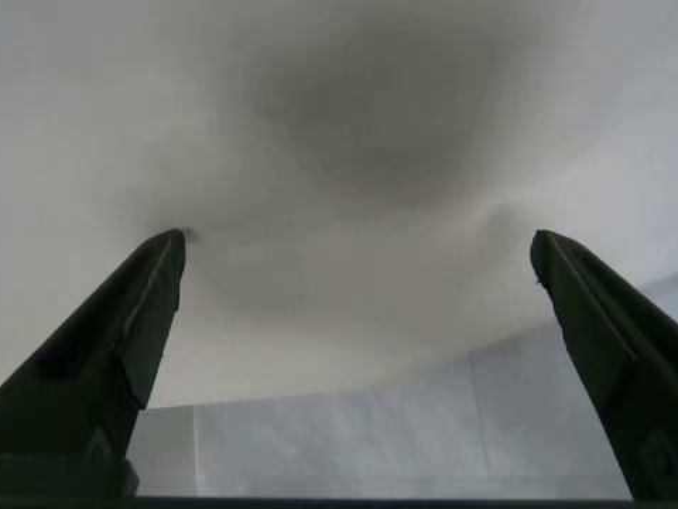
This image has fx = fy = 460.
In three-dimensional space, how far apart are point x=223, y=437 and point x=295, y=439, in inches? Round it. Number only. 7
distance camera point x=295, y=439
I need it in inches. Round it. Number only. 31
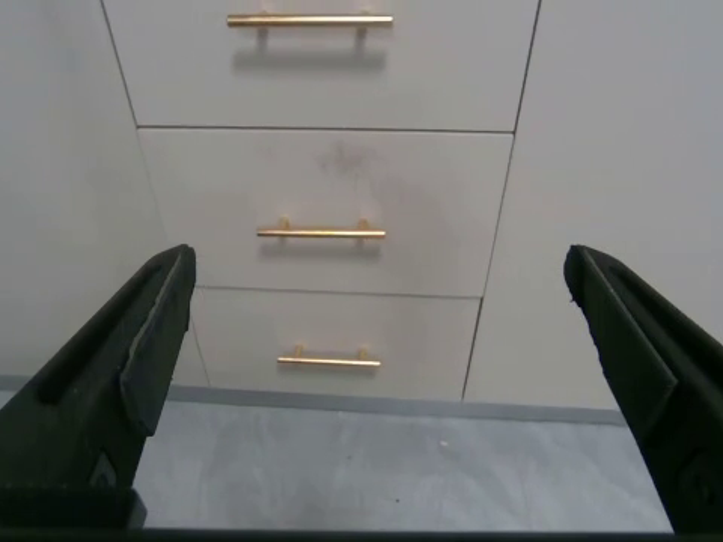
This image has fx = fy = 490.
In three-dimensional space, how far apart are point x=161, y=235 and point x=710, y=109, in inches? Round it. Number only. 23
distance camera point x=160, y=490
I need it in inches. Round it. Number only. 29
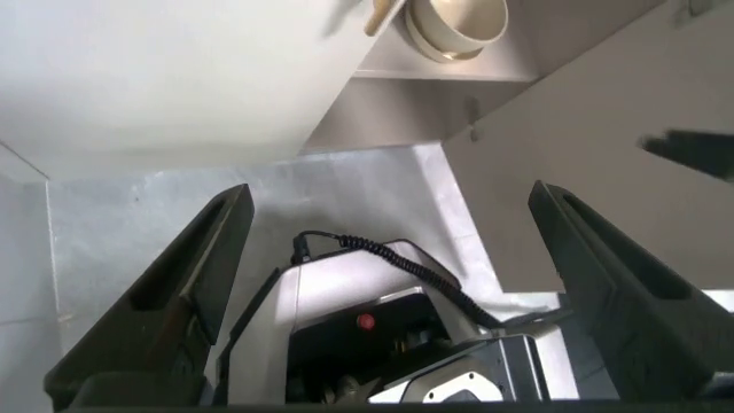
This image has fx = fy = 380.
In three-dimensional space, how far apart are point x=559, y=124 and point x=100, y=137, in inches? Round it. Number only. 26
distance camera point x=654, y=181
I need it in inches. Round it. Number only. 21
